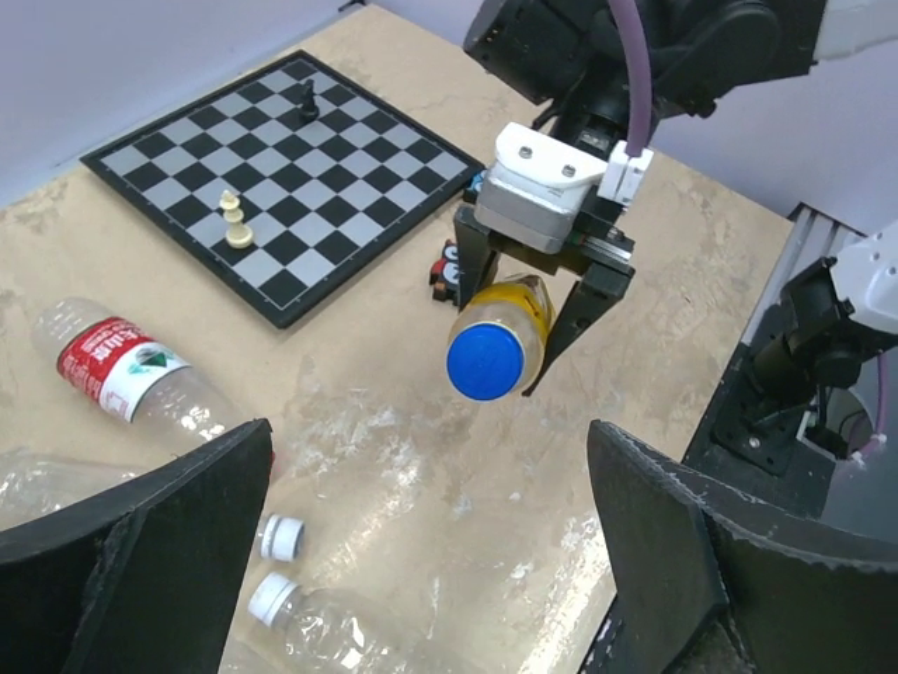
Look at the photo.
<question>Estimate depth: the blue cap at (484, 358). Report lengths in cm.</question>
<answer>21.4 centimetres</answer>
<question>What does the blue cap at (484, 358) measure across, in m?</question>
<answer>0.030 metres</answer>
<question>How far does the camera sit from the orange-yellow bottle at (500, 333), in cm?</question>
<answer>21.4 centimetres</answer>
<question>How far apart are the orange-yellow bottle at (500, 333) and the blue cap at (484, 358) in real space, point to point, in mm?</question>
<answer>12 millimetres</answer>
